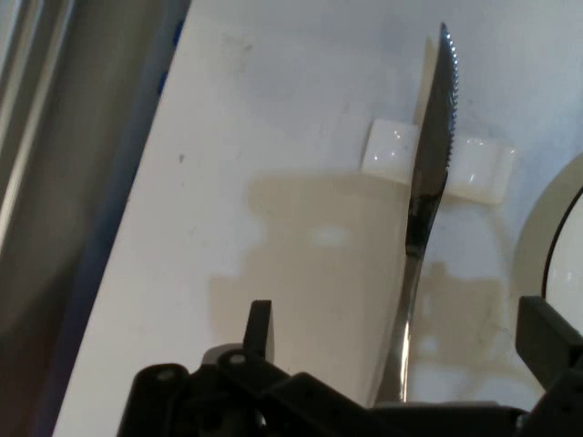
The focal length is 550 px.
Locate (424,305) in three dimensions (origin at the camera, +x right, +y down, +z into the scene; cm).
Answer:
(7.3, 4.8, 30.4)

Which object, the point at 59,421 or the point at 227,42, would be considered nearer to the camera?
the point at 227,42

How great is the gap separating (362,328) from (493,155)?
0.118m

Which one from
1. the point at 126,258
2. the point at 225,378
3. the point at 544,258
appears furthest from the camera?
the point at 126,258

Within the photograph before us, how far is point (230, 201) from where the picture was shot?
33.6 cm

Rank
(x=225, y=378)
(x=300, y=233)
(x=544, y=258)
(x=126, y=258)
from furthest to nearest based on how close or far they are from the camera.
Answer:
(x=126, y=258) → (x=300, y=233) → (x=544, y=258) → (x=225, y=378)

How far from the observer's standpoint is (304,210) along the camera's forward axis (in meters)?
0.322

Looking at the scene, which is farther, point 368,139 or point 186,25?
point 186,25

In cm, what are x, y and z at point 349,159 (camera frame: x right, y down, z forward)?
(3.3, -3.3, 31.4)

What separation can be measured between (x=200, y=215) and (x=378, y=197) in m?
0.111

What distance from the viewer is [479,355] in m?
0.297

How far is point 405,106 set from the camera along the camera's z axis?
30.4 centimetres

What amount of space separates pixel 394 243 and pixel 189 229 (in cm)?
12.8

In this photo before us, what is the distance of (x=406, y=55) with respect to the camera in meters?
0.303

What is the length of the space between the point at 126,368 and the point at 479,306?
22.3 centimetres

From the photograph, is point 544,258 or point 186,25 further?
point 186,25

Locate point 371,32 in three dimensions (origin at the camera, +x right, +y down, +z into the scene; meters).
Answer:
(0.044, -0.104, 0.308)

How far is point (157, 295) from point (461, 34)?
9.31 inches

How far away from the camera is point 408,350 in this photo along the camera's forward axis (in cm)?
30.5

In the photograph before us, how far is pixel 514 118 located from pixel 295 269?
14.4cm

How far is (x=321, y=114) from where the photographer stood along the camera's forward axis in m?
0.318

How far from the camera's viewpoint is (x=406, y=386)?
0.308 meters

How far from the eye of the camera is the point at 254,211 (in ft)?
1.088
